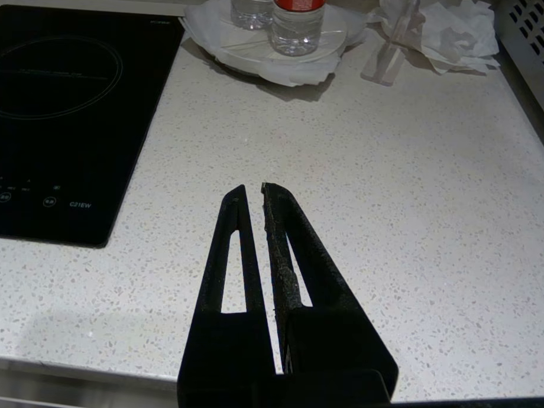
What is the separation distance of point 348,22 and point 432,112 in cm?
17.5

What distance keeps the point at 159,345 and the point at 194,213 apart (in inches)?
5.11

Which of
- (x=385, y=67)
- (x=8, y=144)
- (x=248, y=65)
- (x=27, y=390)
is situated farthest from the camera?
(x=385, y=67)

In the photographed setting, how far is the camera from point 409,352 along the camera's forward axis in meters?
0.312

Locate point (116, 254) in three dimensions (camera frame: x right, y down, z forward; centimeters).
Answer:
(-14.3, 4.6, 33.2)

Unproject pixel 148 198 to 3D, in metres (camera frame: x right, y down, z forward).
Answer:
(-0.126, -0.005, 0.373)

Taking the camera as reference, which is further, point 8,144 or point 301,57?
point 301,57

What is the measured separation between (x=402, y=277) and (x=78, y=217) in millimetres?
306

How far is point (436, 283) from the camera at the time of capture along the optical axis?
0.353 metres

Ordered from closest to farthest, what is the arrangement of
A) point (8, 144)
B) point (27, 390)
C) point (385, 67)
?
point (27, 390), point (8, 144), point (385, 67)

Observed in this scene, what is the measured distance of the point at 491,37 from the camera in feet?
1.862

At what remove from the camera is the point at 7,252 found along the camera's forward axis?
32.1 centimetres

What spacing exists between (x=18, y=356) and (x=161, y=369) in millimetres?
112

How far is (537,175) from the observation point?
0.451m

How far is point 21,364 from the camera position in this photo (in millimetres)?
274

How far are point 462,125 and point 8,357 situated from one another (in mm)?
532

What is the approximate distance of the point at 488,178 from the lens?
44.2 cm

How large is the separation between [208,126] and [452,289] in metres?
0.303

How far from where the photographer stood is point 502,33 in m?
0.572

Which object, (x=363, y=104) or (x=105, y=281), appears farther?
(x=363, y=104)

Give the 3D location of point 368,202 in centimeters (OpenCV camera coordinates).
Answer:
(9.6, -0.1, 40.2)

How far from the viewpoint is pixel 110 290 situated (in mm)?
311
